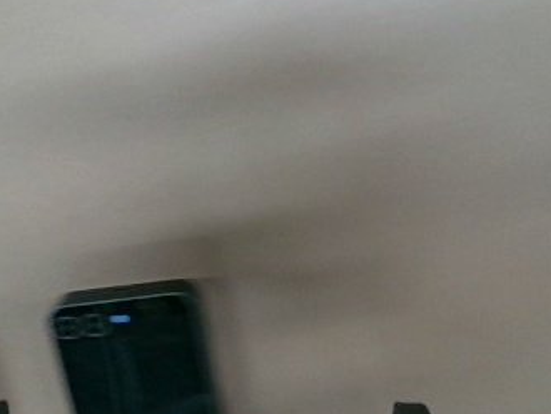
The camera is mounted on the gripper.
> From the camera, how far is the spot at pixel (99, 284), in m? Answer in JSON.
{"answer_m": 0.312}
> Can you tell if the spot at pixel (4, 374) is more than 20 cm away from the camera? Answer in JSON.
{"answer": true}
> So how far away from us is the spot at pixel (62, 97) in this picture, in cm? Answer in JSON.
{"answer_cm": 28.1}
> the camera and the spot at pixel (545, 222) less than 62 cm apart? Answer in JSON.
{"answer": true}
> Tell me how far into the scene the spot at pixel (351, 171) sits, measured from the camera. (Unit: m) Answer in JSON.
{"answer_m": 0.291}
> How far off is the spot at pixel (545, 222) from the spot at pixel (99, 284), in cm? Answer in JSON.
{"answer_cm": 21.0}
